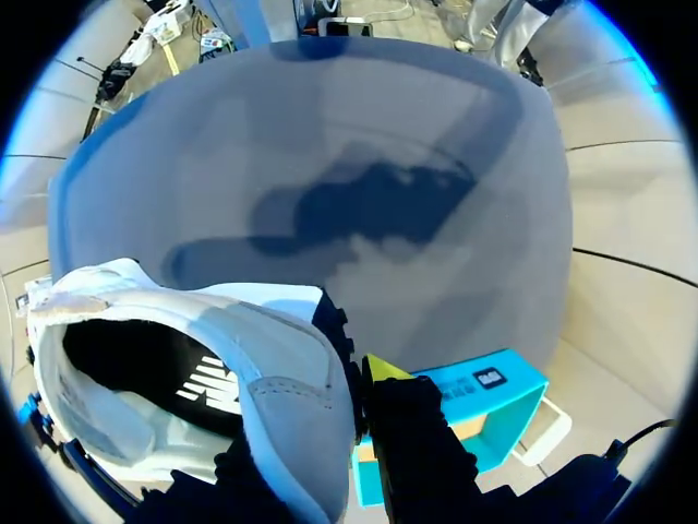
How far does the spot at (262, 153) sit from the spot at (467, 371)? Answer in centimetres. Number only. 51.1
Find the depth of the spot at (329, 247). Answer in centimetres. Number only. 33.2
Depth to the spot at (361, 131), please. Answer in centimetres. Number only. 30.2
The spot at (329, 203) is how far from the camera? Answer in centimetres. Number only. 32.0
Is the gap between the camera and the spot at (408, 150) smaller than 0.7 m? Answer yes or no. Yes
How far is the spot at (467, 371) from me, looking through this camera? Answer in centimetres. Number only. 35.9
